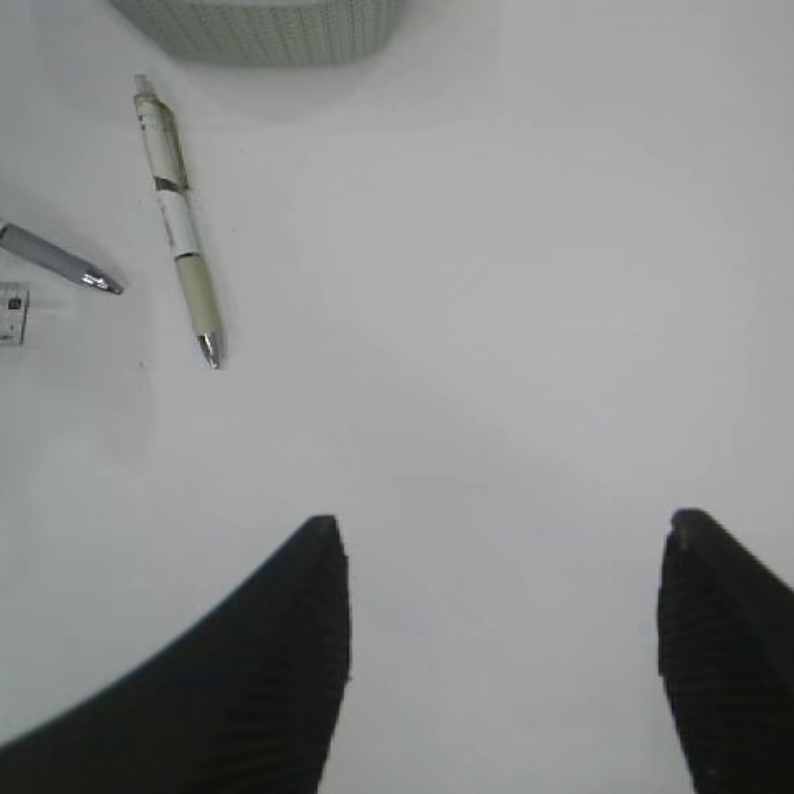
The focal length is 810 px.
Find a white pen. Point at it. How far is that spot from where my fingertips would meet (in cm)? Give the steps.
Where the fingertips would meet: at (502, 535), depth ≈ 12.1 cm
White pen: at (154, 114), depth ≈ 39.7 cm
Forward = object depth - fingertip depth = 39.7 - 12.1 = 27.6 cm
Right of the fingertips ≈ -17.1 cm
Down from the fingertips ≈ -14.6 cm
Total distance = sqrt(forward^2 + right^2 + down^2) = sqrt(27.6^2 + (-17.1)^2 + (-14.6)^2) = 35.6 cm
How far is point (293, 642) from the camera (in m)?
0.09
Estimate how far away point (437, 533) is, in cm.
39.2
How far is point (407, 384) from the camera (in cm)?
40.1
